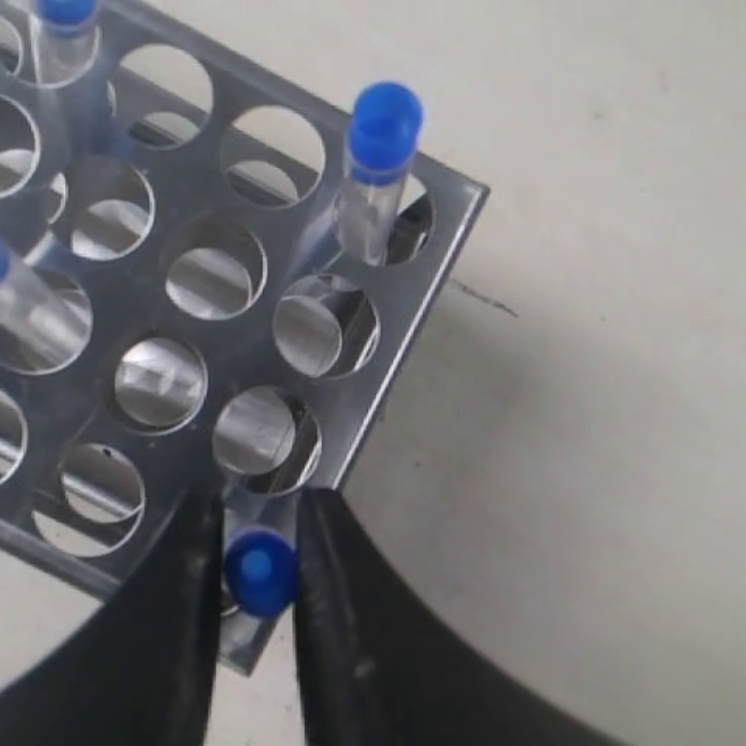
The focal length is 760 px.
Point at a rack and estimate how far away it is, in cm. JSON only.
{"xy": [160, 132], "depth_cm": 16.3}
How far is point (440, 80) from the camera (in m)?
0.255
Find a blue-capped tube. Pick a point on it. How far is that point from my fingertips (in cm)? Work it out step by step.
Where the fingertips would meet: pixel (262, 544), depth ≈ 12.0 cm
Blue-capped tube: pixel (261, 572), depth ≈ 10.9 cm
Ahead = object depth - fingertip depth = 10.9 - 12.0 = -1.1 cm
Right of the fingertips ≈ 0.0 cm
Down from the fingertips ≈ 0.1 cm
Distance = √(ahead² + right² + down²) = √((-1.1)² + 0.0² + 0.1²) = 1.1 cm
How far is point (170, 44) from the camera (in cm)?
15.7
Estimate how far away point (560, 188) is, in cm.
25.5
